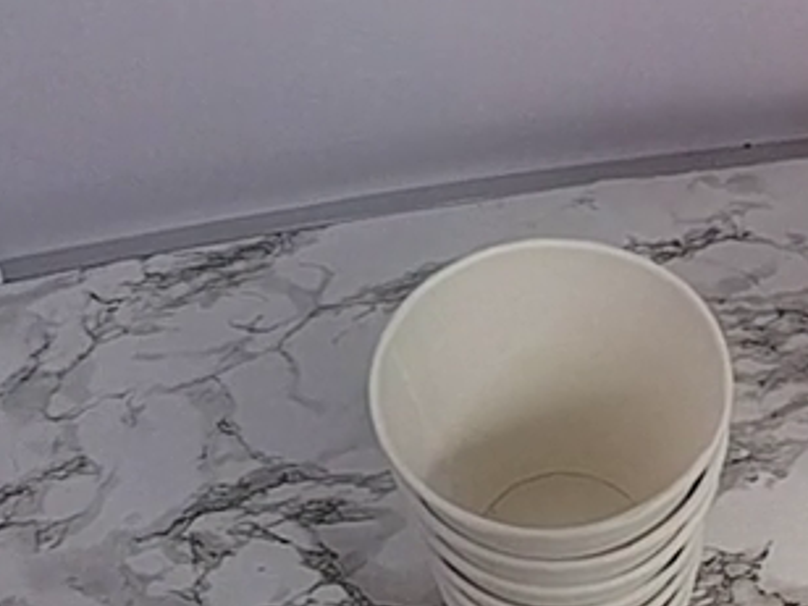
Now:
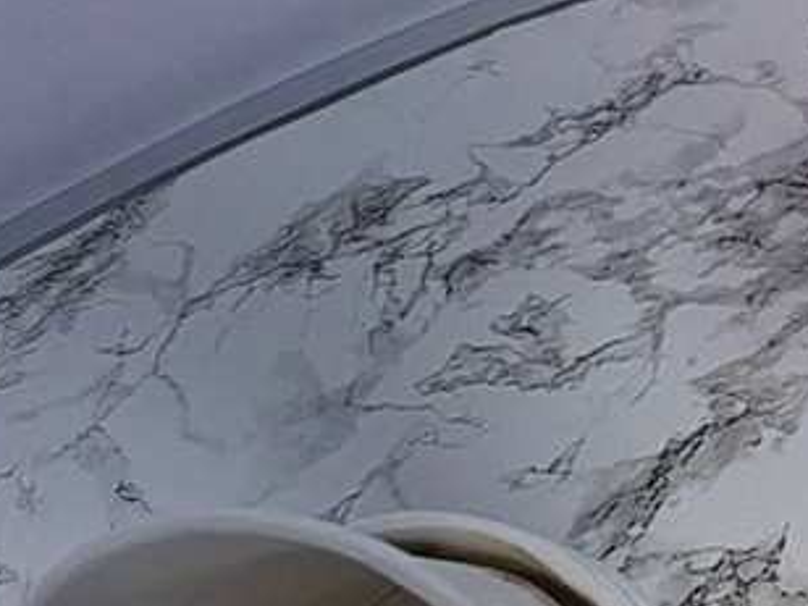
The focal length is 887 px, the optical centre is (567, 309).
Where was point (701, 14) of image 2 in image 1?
[754, 197]
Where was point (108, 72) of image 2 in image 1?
[304, 126]
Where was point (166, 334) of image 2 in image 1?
[294, 325]
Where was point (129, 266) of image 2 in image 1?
[274, 274]
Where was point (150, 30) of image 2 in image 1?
[348, 104]
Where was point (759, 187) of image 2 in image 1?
[780, 313]
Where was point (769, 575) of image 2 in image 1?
[751, 576]
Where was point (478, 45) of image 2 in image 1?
[584, 188]
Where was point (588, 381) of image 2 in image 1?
hidden
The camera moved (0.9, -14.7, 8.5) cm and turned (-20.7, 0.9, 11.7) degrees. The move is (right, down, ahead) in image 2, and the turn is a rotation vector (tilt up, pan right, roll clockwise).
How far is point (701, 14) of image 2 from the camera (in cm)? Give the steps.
Match in image 1: (754, 197)
Lens distortion: too large to triangulate
Estimated depth ~ 42.8 cm
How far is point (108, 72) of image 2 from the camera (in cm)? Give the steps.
Match in image 1: (304, 126)
Lens distortion: too large to triangulate
Estimated depth ~ 38.8 cm
